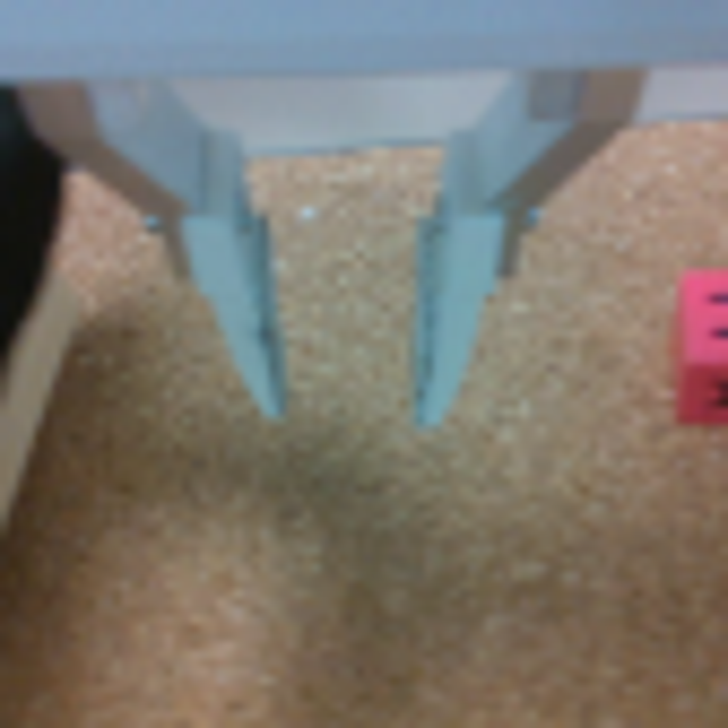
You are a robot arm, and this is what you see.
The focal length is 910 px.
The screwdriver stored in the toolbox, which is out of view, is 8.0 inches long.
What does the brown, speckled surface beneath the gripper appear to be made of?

Cork or particle board

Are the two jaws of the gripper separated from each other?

Yes, there is a visible gap between the two jaws.

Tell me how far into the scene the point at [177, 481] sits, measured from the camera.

30.0 cm

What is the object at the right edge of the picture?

It is a pinkish-red block with dark markings, partly cut off by the edge of the picture.

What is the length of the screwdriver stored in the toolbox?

The screwdriver stored in the toolbox is 8.0 inches long.

